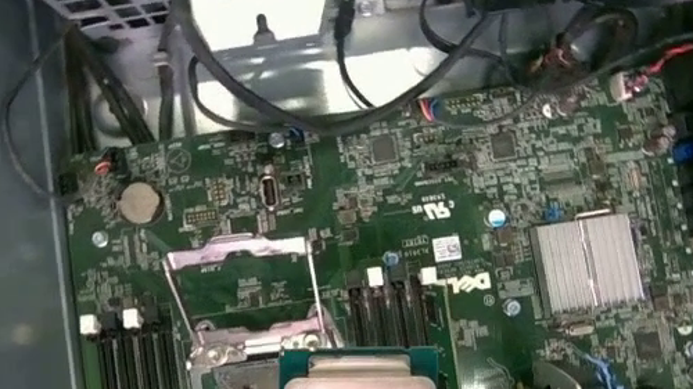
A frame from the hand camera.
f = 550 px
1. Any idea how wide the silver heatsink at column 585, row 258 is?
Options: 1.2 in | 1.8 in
1.8 in
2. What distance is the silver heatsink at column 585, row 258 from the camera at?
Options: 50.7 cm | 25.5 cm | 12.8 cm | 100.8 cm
25.5 cm
